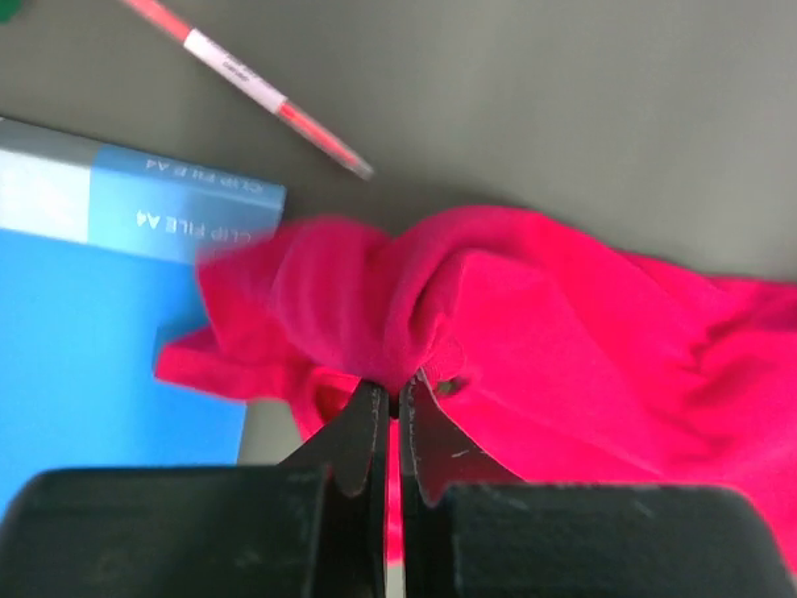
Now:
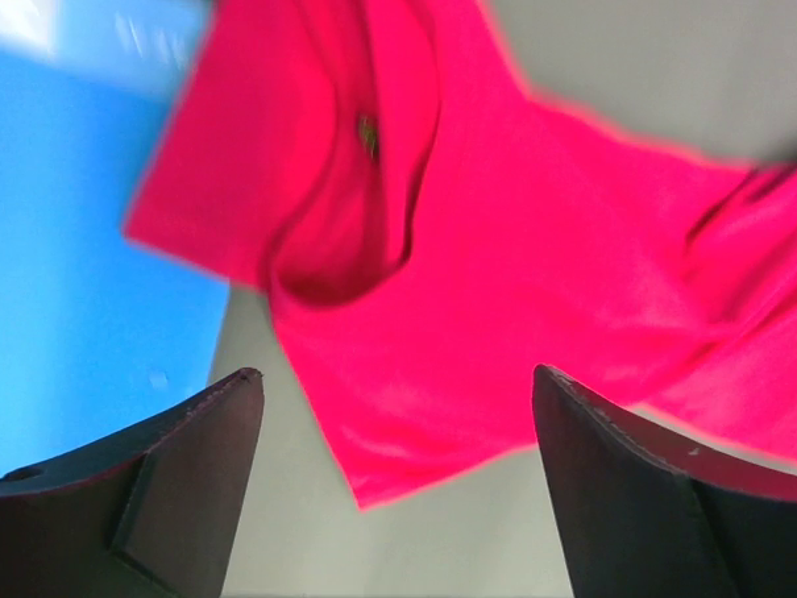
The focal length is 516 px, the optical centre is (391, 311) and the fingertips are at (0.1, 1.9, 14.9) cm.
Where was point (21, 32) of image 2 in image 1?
[59, 222]
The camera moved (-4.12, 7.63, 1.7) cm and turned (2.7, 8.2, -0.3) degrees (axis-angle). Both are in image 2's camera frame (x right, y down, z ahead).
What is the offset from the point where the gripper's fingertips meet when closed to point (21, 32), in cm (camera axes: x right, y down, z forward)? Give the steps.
In image 1: (59, 222)
Lens distortion: small
Corrected for the turn = (59, 222) rotated by (-2.7, -8.2, 0.3) degrees = (-53, 236)
Parallax in y = 236 - 32 = 204 px
Pixels from centre = 236 - 311 = -75 px
Depth = (focal length * move down - pixels from centre * move ahead) / parallax = (516 * 7.63 - (-75) * 1.7) / 204 = (3937.08 - (-127.5)) / 204 = 4064.58 / 204 = 19.9 cm
Right of the camera ≈ -14.4 cm
Down from the camera ≈ -10.9 cm
Offset = (right, down, depth) - fingertips = (-14.4, -10.9, 19.9) - (0.1, 1.9, 14.9) = (-14.5, -12.8, 5.0) cm
Between the fingers? no
